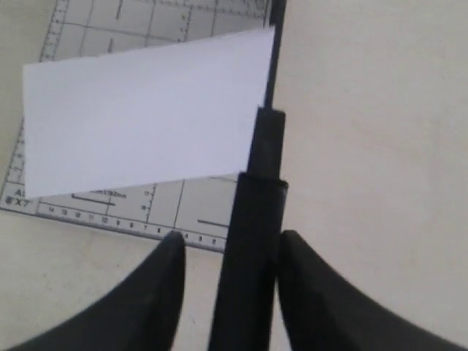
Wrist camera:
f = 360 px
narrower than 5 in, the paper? Yep.
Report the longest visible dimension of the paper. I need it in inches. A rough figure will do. 7 in.
